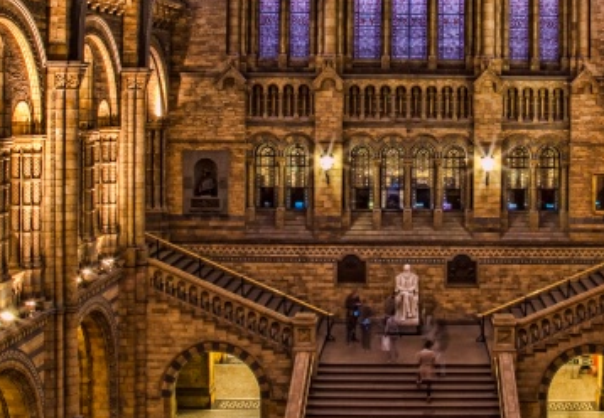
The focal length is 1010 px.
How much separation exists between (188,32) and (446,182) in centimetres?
987

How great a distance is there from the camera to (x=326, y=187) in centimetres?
3328

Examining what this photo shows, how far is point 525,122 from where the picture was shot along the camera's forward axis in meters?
32.7

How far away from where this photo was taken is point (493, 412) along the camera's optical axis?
2544 cm

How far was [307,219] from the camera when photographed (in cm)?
3360

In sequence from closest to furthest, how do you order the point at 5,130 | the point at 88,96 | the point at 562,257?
the point at 5,130, the point at 88,96, the point at 562,257

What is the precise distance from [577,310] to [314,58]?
12.1 metres

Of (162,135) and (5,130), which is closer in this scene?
(5,130)

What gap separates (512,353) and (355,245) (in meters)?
8.08

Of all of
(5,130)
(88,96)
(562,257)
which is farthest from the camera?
(562,257)

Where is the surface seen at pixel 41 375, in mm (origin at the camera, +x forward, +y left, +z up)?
(22623, 5536, -3530)

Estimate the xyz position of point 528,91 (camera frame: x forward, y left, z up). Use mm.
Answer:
(32651, -7494, 3868)

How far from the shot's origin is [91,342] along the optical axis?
2762cm

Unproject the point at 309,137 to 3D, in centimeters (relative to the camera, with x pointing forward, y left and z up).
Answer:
(3357, -27, 239)

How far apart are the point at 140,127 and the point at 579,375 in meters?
18.8

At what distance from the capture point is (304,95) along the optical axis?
110 ft

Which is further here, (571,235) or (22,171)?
(571,235)

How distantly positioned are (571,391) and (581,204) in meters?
7.07

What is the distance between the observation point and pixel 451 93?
32953 mm

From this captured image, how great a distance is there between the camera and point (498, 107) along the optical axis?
32.4 metres

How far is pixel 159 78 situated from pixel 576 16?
13.7 meters

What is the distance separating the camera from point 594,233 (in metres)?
32.3

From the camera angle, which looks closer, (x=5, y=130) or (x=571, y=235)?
(x=5, y=130)
